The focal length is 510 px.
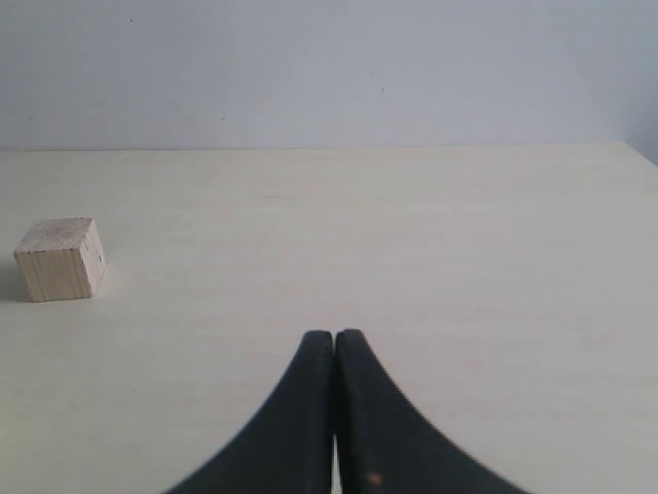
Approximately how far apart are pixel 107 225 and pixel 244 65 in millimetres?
258

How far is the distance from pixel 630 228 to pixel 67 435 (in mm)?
516

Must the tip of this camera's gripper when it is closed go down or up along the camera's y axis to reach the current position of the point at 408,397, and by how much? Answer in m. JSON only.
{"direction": "down", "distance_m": 0.079}

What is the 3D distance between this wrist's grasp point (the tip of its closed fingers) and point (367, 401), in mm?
36

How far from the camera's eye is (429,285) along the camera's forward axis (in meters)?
0.434

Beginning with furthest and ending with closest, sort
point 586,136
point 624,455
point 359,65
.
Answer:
1. point 586,136
2. point 359,65
3. point 624,455

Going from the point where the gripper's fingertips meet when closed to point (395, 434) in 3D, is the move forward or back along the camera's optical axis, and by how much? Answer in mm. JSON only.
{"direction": "back", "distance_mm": 45}

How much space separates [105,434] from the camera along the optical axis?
1.029 ft

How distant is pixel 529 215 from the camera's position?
0.532 meters

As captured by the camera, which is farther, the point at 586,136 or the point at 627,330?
the point at 586,136

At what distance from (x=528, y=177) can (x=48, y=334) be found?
522 mm

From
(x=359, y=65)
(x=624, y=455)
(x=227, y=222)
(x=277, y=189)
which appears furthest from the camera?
(x=359, y=65)

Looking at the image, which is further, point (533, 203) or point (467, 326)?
point (533, 203)

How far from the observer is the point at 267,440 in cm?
7.2

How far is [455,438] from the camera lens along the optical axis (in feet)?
1.013

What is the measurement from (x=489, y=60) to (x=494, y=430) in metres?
0.463

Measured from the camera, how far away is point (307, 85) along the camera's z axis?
0.643m

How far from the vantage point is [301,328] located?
392 mm

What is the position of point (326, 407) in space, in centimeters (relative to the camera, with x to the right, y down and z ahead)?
(0.0, 3.1, 8.7)

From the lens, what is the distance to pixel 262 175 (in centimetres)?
62.1

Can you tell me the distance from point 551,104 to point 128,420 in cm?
60.2

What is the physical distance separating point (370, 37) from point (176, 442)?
487 mm

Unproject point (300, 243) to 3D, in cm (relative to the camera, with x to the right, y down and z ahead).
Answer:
(-2.6, 1.6, 49.3)

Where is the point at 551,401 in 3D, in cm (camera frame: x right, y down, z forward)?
(14.5, 11.4, 33.2)

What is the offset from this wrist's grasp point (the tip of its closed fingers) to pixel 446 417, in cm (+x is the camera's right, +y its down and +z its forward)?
(7.4, 8.6, 20.2)

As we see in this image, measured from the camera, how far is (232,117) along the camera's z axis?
0.669 m

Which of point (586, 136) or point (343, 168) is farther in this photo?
point (586, 136)
